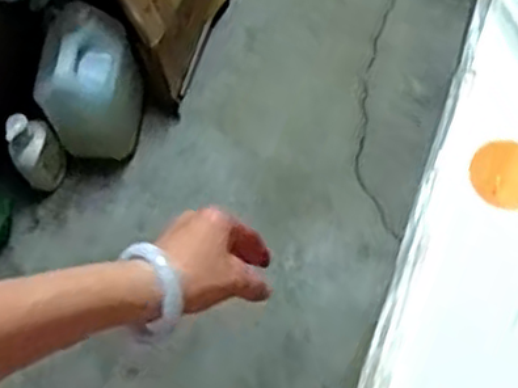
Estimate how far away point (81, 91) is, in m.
1.33
